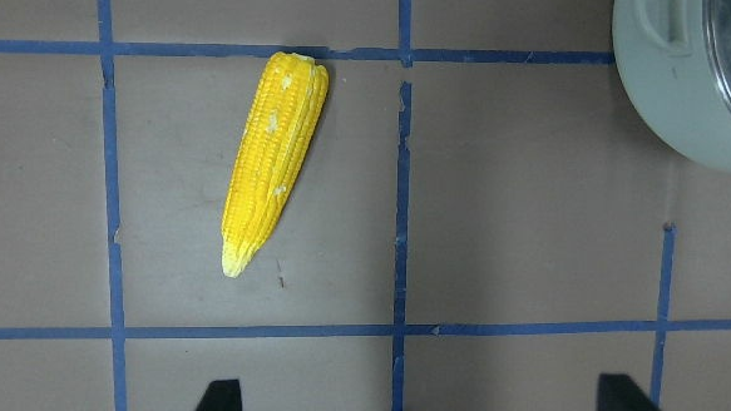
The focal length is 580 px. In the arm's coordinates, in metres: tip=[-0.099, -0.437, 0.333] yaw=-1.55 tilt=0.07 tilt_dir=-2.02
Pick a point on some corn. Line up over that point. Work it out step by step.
Corn: at (292, 89)
Going straight down, the gripper lands at: (358, 195)
Gap right in the picture ≈ -0.049 m
Gap up in the picture ≈ 0.089 m
Picture right, in the arm's axes = (cos(yaw), sin(yaw)) = (cos(-1.55), sin(-1.55)) = (0.021, -1.000)
Picture up, in the arm's axes = (-sin(yaw), cos(yaw)) = (1.000, 0.021)
Move = gap right × picture right + gap up × picture up = -0.049 × (0.021, -1.000) + 0.089 × (1.000, 0.021) = (0.088, 0.051) m
Goal = tip + move = (-0.099, -0.437) + (0.088, 0.051) = (-0.011, -0.386) m
Distance to move = √(0.088² + 0.051²) = 0.102 m
Lined up already (within 0.02 m)? 0.102 ≥ 0.02, so no
